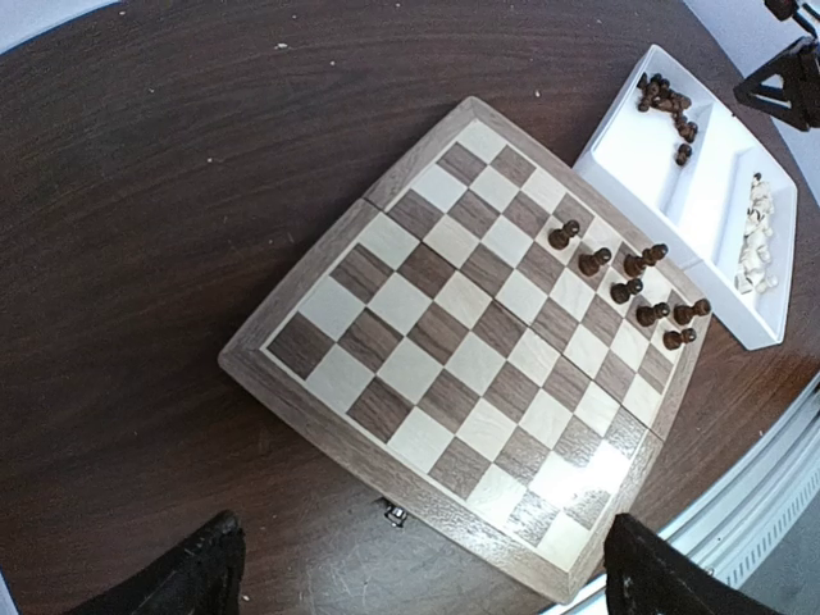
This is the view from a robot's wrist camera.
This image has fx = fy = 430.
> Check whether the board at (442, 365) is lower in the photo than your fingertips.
No.
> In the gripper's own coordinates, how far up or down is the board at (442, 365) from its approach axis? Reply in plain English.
The gripper should go 49 millimetres down.
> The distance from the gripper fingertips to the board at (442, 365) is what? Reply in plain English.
Roughly 175 millimetres.
